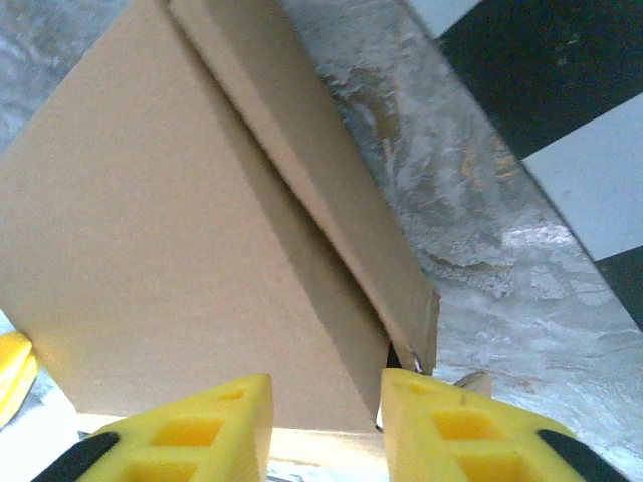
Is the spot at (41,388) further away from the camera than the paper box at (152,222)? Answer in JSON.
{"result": true}
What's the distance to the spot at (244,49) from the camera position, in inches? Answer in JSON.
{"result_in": 4.5}
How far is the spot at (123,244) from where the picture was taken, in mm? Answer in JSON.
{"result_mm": 166}
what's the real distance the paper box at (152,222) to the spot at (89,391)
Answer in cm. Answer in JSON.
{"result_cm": 19.5}
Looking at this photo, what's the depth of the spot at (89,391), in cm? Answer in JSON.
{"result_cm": 27.4}
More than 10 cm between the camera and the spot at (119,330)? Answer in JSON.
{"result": true}
